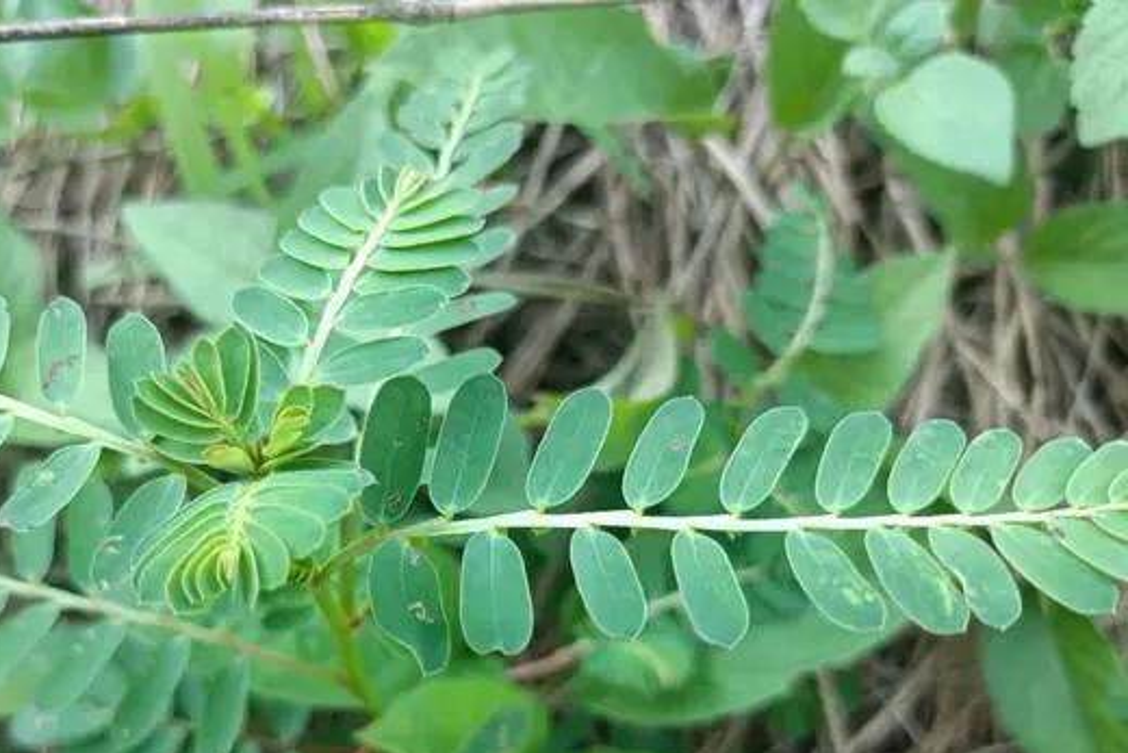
Q1. How long would a straight line from the green leaflet at column 395, row 448 to pixel column 597, row 335 be?
A1. 3.9 in

Q2. How far away does the green leaflet at column 395, row 448 sit from the point where this was shot?
A2. 8.7 in

Q3. Distance of pixel column 1103, row 261 from the lens?
A3. 11.2 in

Q4. Depth of pixel column 597, row 335 from the viewer?
A4. 12.3 in

